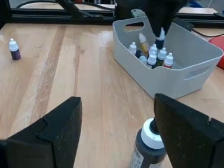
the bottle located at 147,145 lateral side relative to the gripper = right
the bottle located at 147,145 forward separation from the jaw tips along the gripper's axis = 6 cm
